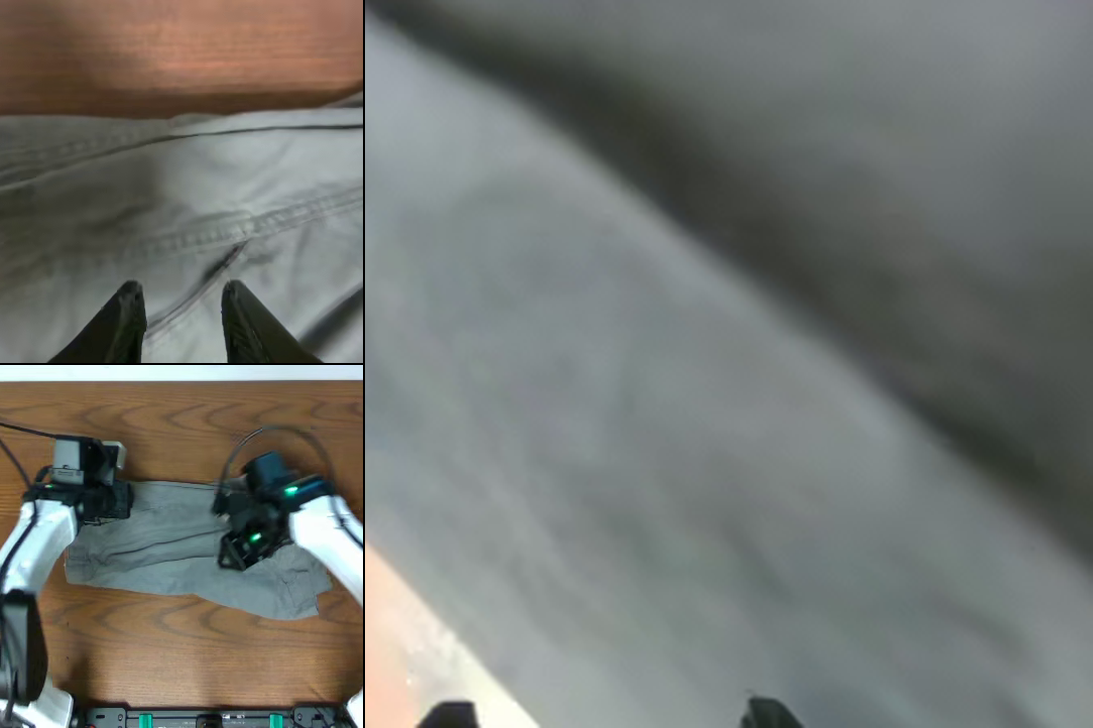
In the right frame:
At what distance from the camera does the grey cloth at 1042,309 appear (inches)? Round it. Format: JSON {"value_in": 6}
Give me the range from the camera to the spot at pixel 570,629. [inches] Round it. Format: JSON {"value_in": 8}
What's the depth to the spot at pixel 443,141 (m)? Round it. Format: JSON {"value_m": 0.19}
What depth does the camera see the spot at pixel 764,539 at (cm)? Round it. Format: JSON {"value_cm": 19}
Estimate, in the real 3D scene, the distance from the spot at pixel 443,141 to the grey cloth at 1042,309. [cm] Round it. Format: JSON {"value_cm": 11}
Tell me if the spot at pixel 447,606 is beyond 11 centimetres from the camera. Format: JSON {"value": true}
